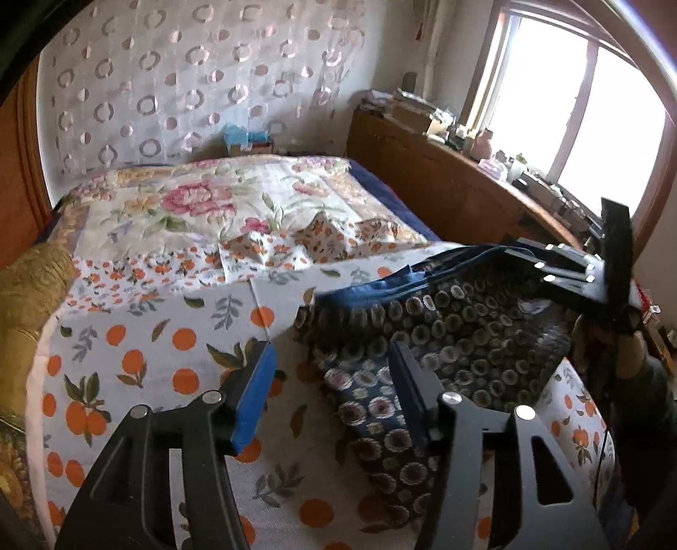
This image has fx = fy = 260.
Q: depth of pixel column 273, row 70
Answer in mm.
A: Approximately 1233 mm.
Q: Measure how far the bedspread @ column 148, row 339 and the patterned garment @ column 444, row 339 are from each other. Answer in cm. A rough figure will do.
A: That's roughly 23 cm.
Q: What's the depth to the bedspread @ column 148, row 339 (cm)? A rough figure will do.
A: 16 cm, roughly.
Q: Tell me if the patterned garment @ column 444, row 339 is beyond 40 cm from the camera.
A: no
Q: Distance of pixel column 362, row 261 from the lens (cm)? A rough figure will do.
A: Estimated at 28 cm.
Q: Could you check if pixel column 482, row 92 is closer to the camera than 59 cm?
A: no
